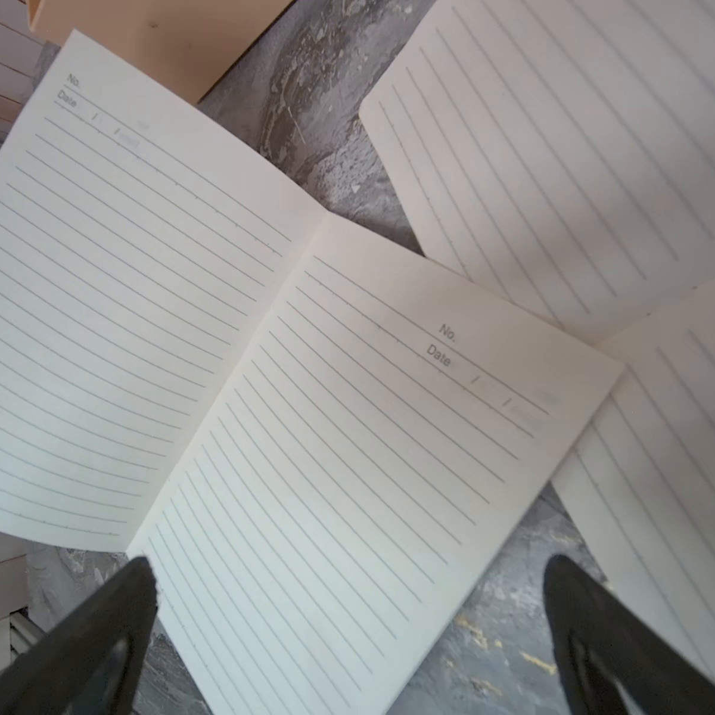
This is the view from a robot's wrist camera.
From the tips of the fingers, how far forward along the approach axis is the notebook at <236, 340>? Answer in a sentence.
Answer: To be level with the notebook at <236, 340>, the gripper must still advance 13.6 cm.
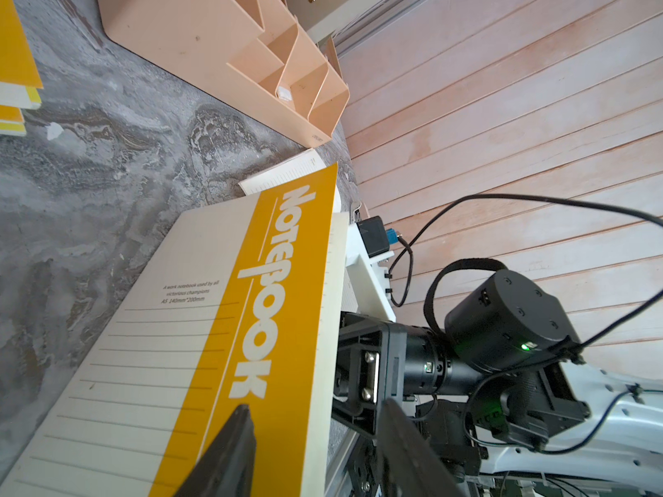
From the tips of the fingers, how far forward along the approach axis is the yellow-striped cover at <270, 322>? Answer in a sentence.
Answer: To be level with the yellow-striped cover at <270, 322>, the gripper must still advance 3.9 cm.
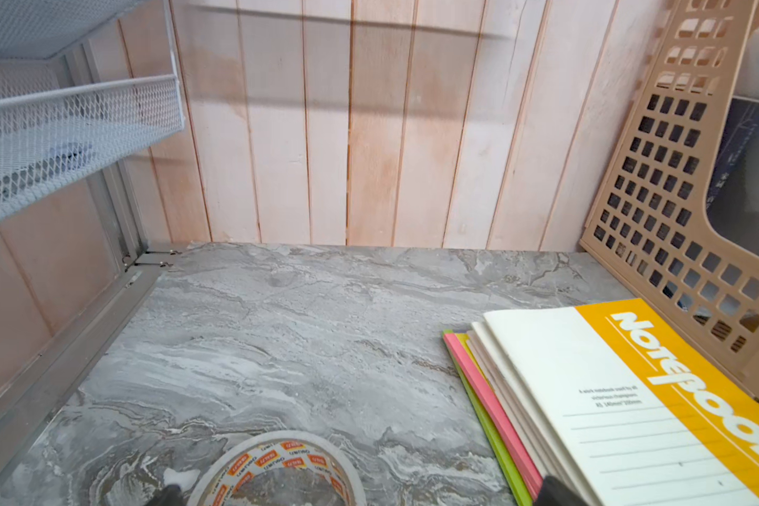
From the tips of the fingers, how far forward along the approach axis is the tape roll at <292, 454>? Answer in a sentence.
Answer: To be level with the tape roll at <292, 454>, the gripper must still advance 8.9 cm.
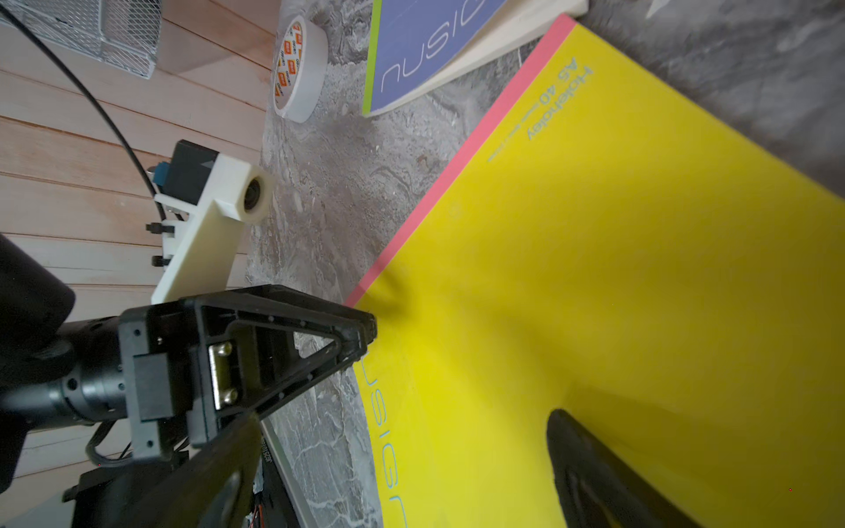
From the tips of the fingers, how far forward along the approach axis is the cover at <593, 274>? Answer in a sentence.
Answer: To be level with the cover at <593, 274>, the gripper must still advance 3.0 cm.
